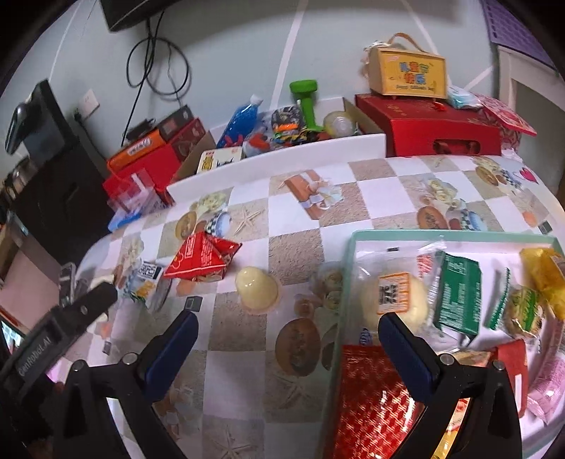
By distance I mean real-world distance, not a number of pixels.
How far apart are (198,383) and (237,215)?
0.216 m

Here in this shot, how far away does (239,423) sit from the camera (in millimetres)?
138

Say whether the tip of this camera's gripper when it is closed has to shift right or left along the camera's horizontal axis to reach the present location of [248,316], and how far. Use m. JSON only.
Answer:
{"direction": "left", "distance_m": 0.038}

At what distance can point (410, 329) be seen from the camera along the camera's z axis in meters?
0.122

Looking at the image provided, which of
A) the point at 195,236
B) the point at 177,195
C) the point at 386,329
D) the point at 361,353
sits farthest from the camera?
the point at 177,195

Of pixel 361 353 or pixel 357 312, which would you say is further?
pixel 357 312

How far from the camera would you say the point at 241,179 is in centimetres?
35.2

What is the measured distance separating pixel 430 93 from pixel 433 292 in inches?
22.02

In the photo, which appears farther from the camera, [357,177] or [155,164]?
[155,164]

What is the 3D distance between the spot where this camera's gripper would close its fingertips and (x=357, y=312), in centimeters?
6.4

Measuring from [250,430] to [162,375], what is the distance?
126mm

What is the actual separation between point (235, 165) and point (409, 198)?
0.273 meters

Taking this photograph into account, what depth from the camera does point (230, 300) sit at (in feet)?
0.722

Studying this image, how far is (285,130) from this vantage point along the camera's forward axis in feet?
1.552

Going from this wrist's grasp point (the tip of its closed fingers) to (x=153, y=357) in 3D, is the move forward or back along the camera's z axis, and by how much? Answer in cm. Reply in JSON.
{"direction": "back", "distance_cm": 6.7}

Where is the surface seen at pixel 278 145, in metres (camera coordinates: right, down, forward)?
(-0.017, -0.231, 0.447)

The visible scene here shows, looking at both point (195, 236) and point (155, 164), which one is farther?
point (155, 164)

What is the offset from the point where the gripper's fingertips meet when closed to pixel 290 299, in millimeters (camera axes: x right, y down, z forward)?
(3, 12, 77)

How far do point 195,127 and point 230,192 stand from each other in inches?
14.65

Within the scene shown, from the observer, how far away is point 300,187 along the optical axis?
0.958 feet

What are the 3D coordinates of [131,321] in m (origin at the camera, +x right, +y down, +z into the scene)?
(-0.214, 0.100, 0.232)

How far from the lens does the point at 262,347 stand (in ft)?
0.593

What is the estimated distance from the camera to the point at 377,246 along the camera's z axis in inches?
7.96

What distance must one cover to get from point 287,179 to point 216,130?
41.8 centimetres

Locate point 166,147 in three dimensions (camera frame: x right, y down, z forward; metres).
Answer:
(-0.279, -0.236, 0.412)

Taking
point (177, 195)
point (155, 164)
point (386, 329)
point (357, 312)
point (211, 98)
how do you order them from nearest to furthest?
point (386, 329), point (357, 312), point (177, 195), point (155, 164), point (211, 98)

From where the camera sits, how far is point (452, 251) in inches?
6.95
